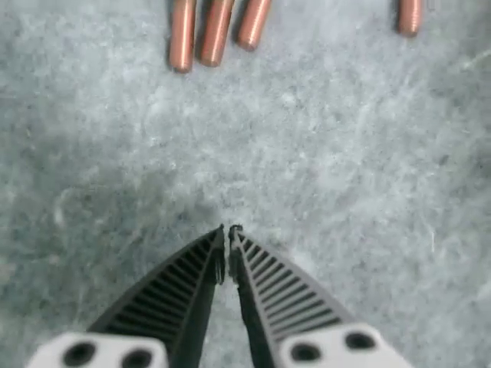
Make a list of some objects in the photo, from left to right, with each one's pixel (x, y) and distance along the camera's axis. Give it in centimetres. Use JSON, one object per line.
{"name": "copper rod", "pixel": [181, 54], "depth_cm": 14.1}
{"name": "copper rod", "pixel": [218, 20], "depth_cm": 14.4}
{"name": "copper rod", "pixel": [255, 14], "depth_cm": 14.8}
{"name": "copper rod", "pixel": [410, 11], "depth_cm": 15.8}

